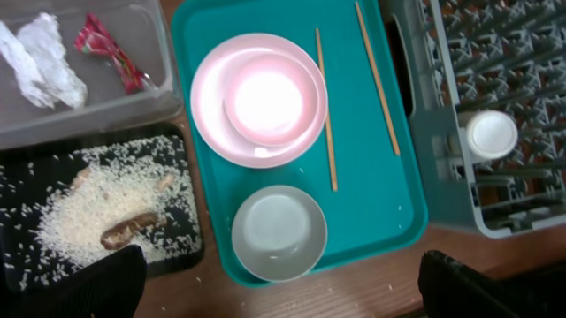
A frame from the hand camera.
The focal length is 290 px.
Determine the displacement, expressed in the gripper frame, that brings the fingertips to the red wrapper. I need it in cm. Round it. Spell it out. Left: twenty-four centimetres, up: five centimetres and forward: thirty-two centimetres
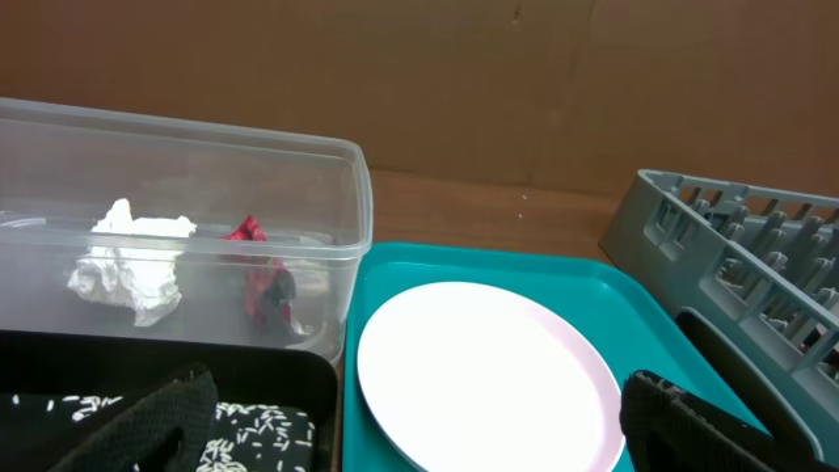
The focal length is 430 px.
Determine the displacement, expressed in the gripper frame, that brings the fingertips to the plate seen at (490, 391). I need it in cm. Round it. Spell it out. Right: five centimetres, down: sixteen centimetres and forward: fifteen centimetres
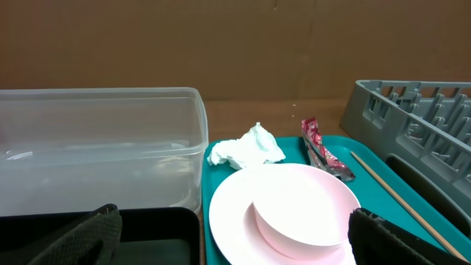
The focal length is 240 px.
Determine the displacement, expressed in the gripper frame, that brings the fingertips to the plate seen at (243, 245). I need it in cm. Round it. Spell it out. Right: one centimetre, down: fifteen centimetres and forward: eleven centimetres
